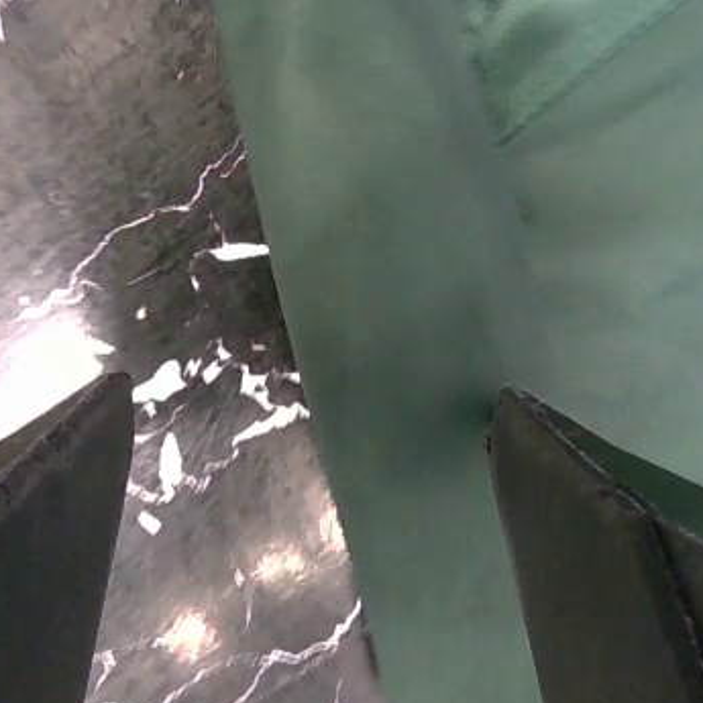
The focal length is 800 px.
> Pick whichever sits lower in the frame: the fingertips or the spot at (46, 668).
The spot at (46, 668) is lower in the frame.
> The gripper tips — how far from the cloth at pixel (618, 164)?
0.096 metres from the fingertips.
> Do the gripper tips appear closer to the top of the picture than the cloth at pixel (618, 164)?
No.
